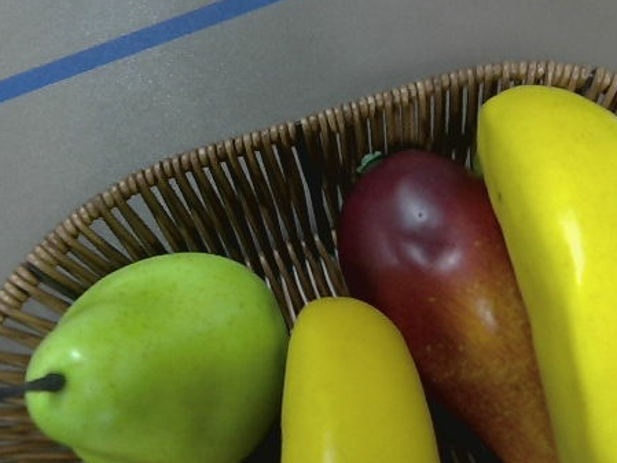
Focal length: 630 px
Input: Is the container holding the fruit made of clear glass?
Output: No, the fruit is held in a woven wicker basket.
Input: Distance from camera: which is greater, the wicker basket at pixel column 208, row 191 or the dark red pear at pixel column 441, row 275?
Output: the wicker basket
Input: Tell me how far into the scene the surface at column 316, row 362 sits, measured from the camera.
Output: ~16.2 centimeters
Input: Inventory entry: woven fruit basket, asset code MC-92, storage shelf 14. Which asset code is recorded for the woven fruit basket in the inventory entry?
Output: MC-92.
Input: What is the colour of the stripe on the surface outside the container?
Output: Blue.
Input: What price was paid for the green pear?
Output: The photo cannot show that.
